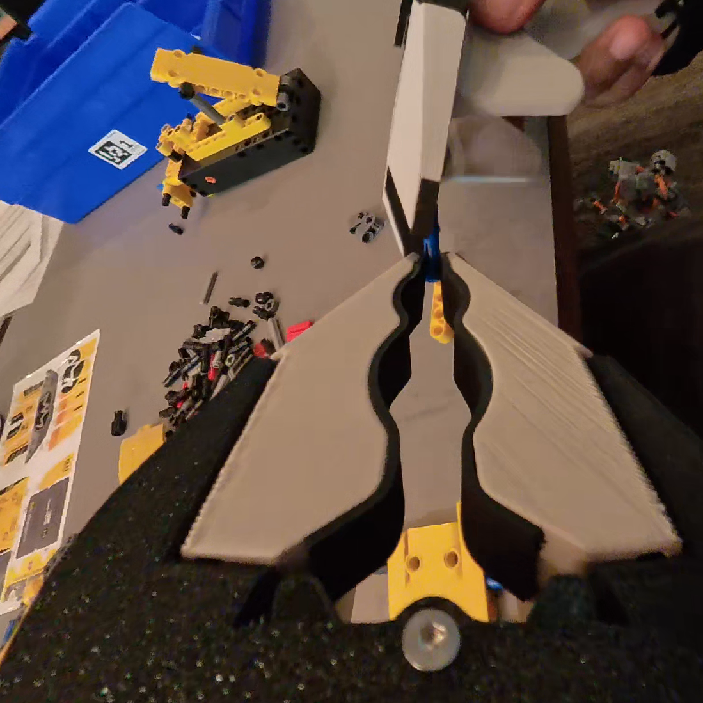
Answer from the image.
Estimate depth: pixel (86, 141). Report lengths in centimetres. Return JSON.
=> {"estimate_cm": 47.2}
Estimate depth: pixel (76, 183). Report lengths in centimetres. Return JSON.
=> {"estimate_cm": 52.2}
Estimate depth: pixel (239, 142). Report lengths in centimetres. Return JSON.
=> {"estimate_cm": 35.3}
